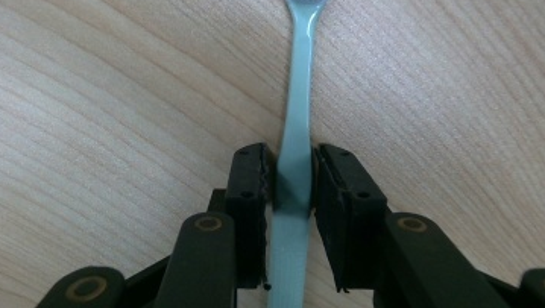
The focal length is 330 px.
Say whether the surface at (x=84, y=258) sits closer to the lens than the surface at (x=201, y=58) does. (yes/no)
no

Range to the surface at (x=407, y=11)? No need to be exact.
It's 95 mm away.

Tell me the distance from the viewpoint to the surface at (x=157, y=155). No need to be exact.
107 mm.

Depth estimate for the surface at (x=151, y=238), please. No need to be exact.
That's 117 mm.

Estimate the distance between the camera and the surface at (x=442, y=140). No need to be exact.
Approximately 108 mm.

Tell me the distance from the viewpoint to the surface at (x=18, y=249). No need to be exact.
The surface at (x=18, y=249) sits about 117 mm away.

